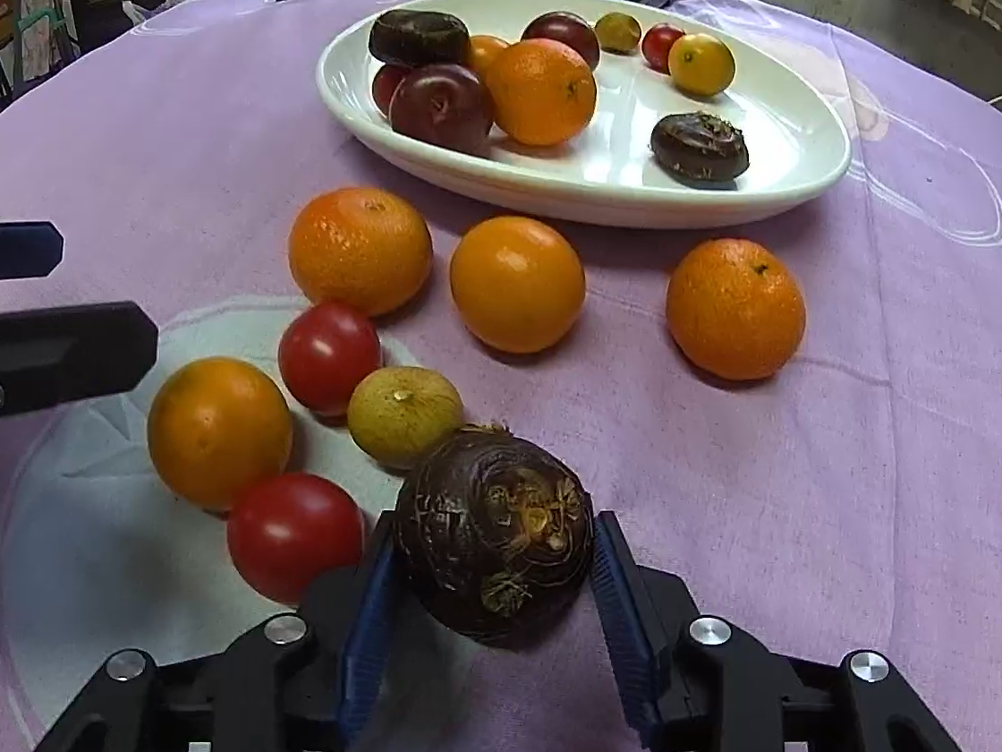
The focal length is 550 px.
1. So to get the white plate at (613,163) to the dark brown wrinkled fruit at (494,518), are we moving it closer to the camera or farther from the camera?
closer
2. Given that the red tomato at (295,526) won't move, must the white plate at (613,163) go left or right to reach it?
left
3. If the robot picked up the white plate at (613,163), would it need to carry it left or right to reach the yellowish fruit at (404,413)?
left
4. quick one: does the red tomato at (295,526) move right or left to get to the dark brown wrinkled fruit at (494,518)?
right
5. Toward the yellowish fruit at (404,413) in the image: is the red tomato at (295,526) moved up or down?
up
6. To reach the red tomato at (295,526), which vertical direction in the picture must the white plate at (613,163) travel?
down
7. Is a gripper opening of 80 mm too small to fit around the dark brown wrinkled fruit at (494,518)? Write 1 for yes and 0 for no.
0
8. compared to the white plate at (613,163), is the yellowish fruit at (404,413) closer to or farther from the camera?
closer
